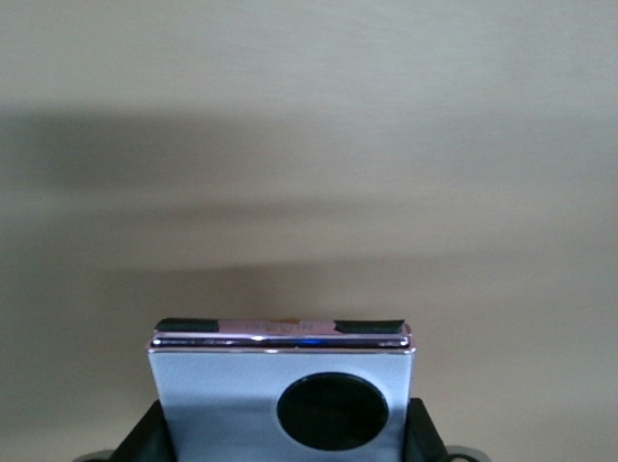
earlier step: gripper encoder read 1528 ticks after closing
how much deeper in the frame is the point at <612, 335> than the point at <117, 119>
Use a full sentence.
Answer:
The depth gap between the point at <117, 119> and the farther point at <612, 335> is 0.07 m.
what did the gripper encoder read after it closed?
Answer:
1528 ticks
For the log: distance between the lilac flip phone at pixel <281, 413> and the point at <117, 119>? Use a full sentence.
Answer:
The estimated distance from the point at <117, 119> to the lilac flip phone at pixel <281, 413> is 0.13 m.
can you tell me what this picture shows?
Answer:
a pale, shiny-edged device with a dark round panel on its face is held at the bottom of the view between black gripper parts, in front of a plain beige surface with soft shadows.
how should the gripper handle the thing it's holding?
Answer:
gently, without scratching or dropping it
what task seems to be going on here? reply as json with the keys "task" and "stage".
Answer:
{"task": "moving a small handheld device with a gripper", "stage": "device held in the gripper"}
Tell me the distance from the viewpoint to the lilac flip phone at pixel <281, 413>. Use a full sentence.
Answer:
Seen from the camera, the lilac flip phone at pixel <281, 413> lies at a depth of 0.13 m.
